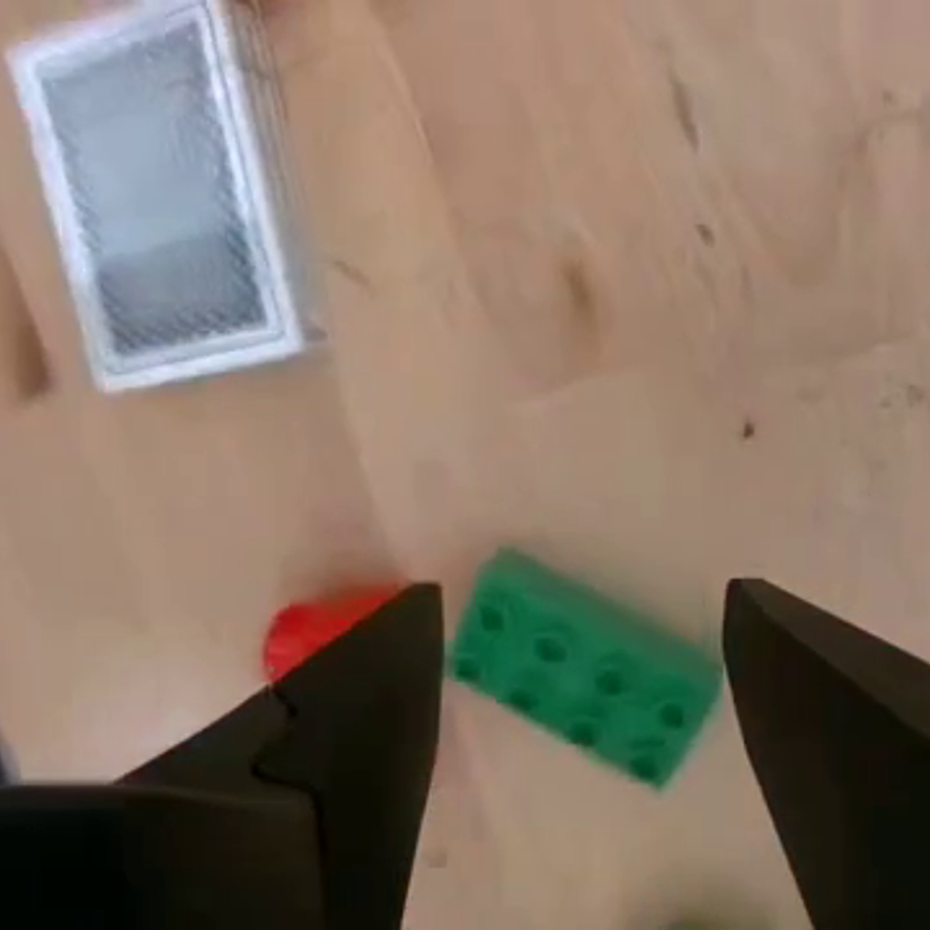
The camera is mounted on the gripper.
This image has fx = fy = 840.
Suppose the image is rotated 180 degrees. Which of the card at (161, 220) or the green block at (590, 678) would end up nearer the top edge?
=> the green block
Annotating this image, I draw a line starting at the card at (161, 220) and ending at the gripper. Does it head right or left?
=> right
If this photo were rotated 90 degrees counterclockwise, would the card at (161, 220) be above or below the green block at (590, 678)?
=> below
